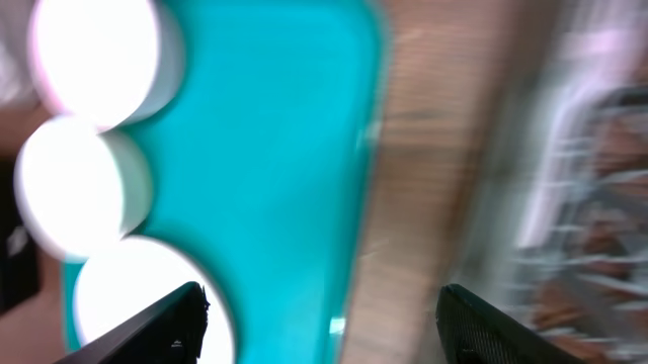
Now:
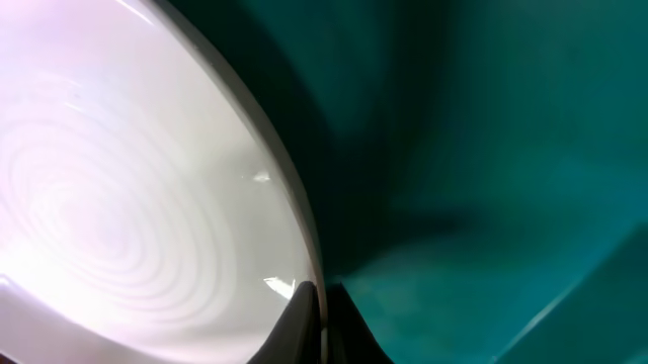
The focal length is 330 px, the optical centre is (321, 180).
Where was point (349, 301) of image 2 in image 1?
on the gripper
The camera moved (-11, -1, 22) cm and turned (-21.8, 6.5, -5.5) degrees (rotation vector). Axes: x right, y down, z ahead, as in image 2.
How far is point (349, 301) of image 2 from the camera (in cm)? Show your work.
In image 1: it moves with the camera, so can't triangulate
Depth by eye ≈ 7.8 cm
